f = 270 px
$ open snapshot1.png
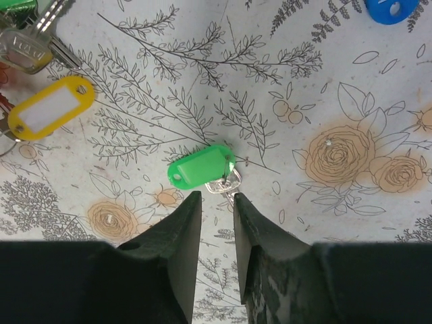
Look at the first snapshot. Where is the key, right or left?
left
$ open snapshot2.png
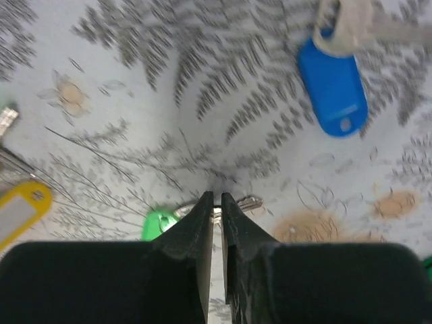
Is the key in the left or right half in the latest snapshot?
right
